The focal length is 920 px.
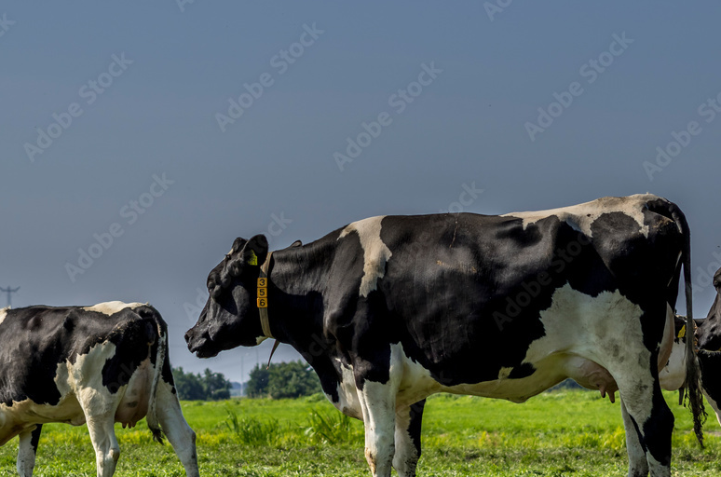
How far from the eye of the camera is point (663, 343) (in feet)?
26.2

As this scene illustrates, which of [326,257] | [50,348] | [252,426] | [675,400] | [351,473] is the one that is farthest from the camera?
[675,400]

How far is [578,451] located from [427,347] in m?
11.5

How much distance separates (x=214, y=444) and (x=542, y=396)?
30.3m

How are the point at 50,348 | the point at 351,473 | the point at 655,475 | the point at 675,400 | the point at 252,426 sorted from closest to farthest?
the point at 655,475
the point at 50,348
the point at 351,473
the point at 252,426
the point at 675,400

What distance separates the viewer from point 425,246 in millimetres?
8469

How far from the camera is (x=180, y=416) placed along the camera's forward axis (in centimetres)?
1107

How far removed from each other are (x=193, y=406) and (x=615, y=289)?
38.8m

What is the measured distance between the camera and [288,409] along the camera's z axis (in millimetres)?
43425

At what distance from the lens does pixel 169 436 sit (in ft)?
36.0

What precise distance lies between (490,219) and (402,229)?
2.74 ft

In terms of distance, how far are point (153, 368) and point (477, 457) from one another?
8.42m

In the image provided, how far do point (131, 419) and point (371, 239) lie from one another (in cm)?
452

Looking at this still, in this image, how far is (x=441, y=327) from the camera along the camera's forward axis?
26.7 feet

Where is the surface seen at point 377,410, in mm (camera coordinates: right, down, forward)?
(155, 1546, 8227)

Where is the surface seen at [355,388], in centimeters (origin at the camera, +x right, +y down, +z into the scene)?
(-5, 145, 882)

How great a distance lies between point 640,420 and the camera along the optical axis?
761 centimetres

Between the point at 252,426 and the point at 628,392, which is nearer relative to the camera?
the point at 628,392

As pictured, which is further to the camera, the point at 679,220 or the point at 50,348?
the point at 50,348

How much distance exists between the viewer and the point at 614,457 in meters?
17.4

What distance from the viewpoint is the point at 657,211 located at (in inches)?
318

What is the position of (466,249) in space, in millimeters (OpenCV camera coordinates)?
(948, 98, 8280)

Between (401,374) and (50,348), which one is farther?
(50,348)
